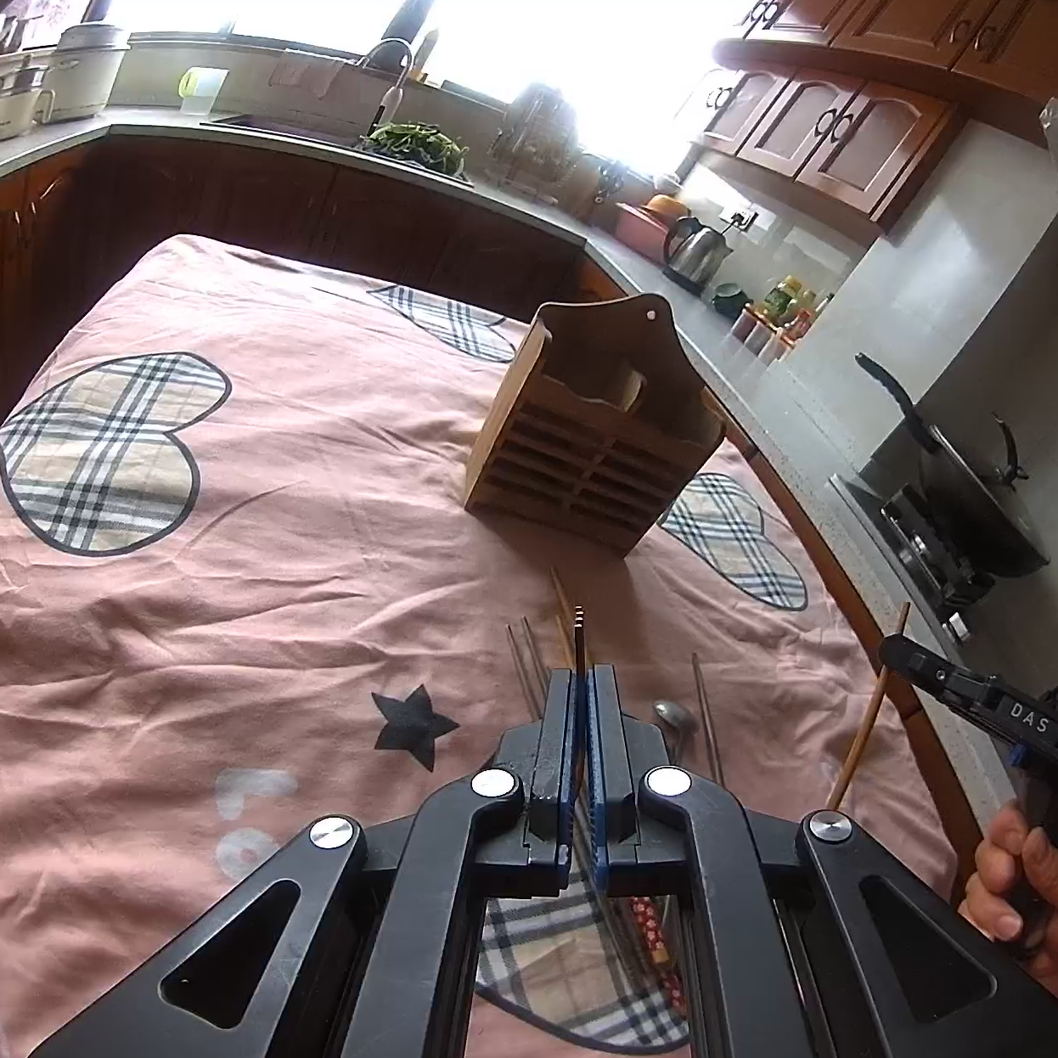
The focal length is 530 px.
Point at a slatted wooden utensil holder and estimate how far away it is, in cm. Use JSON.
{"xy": [600, 432], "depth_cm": 34.3}
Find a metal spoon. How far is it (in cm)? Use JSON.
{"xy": [673, 716], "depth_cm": 32.1}
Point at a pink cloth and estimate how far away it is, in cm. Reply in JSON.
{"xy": [261, 586], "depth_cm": 24.1}
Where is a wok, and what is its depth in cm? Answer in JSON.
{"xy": [982, 500], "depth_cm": 60.2}
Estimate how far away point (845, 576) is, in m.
0.61
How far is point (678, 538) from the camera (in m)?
0.50
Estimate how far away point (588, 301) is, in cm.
124.9
